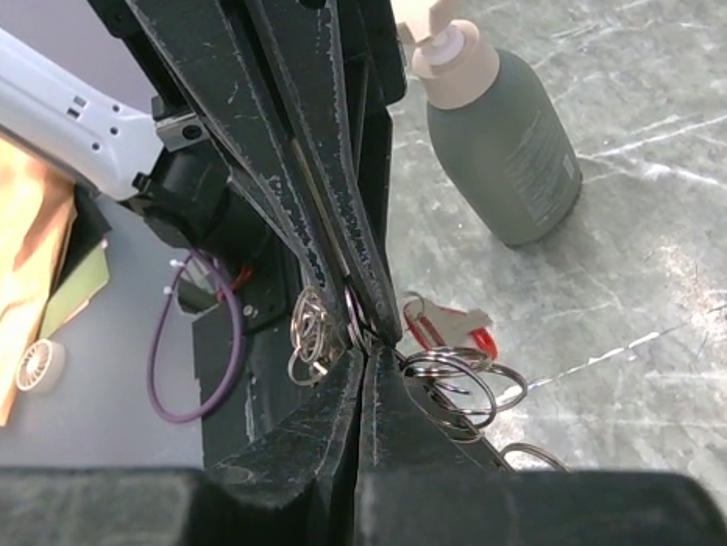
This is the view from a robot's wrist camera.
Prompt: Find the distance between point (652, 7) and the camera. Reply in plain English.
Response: From the viewpoint of this photo, point (652, 7) is 48.6 centimeters away.

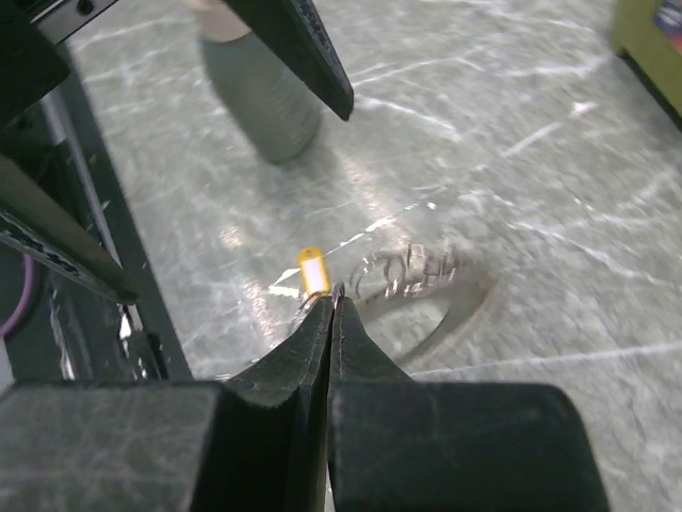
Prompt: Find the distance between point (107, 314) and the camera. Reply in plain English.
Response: From the viewpoint of this photo, point (107, 314) is 38.9 centimeters away.

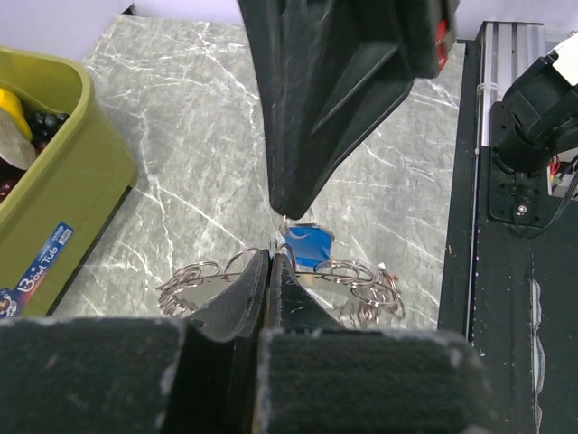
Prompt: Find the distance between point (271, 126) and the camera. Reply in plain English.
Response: From the viewpoint of this photo, point (271, 126) is 13.4 centimeters away.

